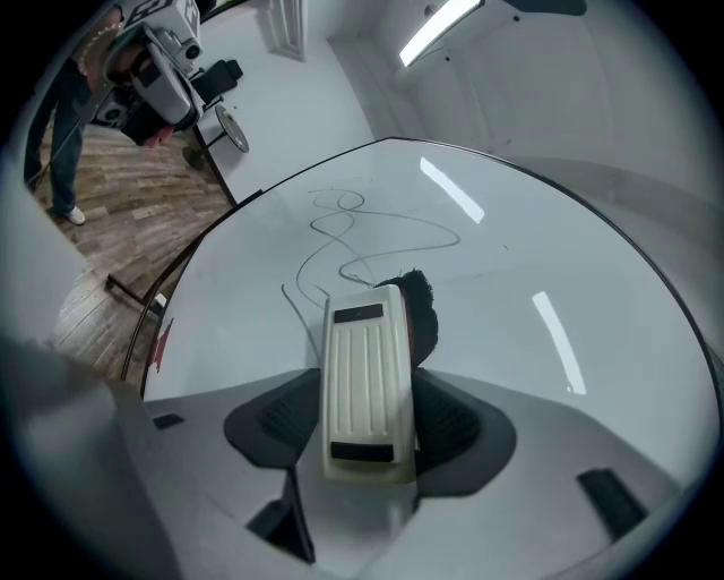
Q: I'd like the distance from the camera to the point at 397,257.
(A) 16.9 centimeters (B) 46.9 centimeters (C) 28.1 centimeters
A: A
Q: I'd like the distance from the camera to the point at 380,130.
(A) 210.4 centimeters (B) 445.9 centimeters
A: A
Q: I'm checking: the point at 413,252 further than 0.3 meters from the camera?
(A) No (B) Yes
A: A
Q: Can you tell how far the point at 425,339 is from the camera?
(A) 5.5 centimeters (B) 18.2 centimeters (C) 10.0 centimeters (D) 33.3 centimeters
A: C
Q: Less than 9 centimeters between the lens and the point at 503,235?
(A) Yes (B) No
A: B
